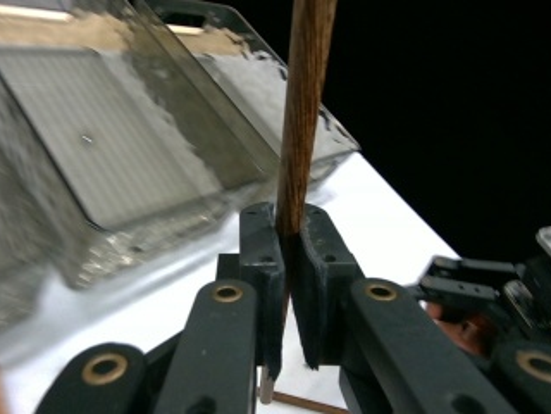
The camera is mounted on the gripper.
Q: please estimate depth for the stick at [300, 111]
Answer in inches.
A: 3.0
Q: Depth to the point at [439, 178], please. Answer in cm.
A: 112.0
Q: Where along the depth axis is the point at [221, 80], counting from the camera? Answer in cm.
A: 52.0
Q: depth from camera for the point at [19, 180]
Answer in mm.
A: 185
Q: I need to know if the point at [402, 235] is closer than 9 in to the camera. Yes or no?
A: No
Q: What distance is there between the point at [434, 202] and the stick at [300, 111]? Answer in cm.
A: 117.2
